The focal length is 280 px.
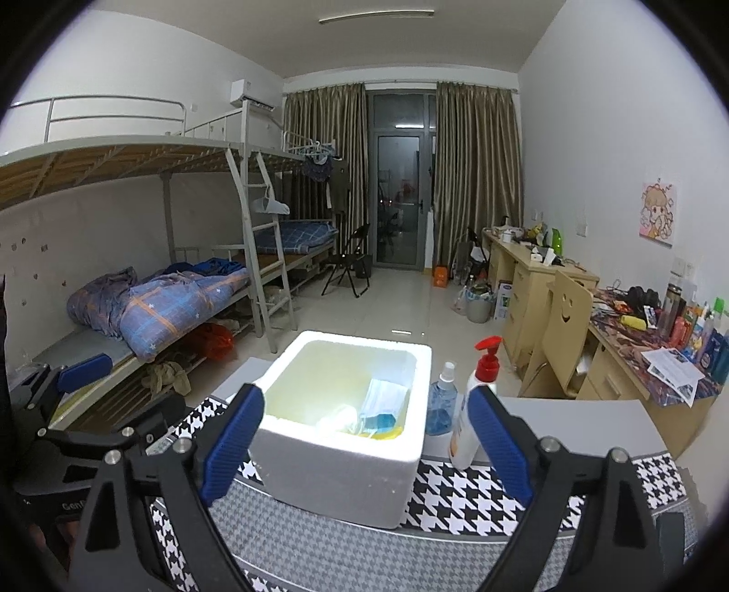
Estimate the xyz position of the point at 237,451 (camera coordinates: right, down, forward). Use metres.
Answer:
(-0.046, 0.050, 0.083)

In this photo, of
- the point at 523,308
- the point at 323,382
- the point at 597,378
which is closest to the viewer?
the point at 323,382

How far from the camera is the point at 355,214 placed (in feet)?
12.042

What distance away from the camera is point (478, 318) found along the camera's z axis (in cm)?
241.9

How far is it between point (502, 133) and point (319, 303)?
318.5 centimetres

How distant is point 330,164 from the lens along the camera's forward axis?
2.702 metres

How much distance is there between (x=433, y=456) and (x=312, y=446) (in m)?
0.236

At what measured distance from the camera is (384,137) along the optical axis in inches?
132.24

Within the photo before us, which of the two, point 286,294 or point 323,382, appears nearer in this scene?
point 323,382

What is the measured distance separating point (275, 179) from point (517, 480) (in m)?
4.261

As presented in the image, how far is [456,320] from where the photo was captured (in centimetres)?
249.9

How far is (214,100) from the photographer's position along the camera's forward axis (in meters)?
2.079

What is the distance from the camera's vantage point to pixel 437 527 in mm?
254

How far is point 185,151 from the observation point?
51.70 inches

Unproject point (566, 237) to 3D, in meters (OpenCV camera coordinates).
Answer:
(1.744, -0.638, 1.903)

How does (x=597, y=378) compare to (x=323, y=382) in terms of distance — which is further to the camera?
(x=597, y=378)

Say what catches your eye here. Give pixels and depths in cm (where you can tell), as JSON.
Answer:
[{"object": "clear blue spray bottle", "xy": [441, 405]}, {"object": "houndstooth-patterned table cover", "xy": [459, 497], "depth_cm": 29.3}, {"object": "yellow cloth", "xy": [387, 434]}, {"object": "white foam box", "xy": [346, 437], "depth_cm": 21.1}, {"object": "pale blue folded face mask", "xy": [384, 401], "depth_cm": 31.2}]

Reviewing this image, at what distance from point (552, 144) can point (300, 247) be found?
2.949 meters
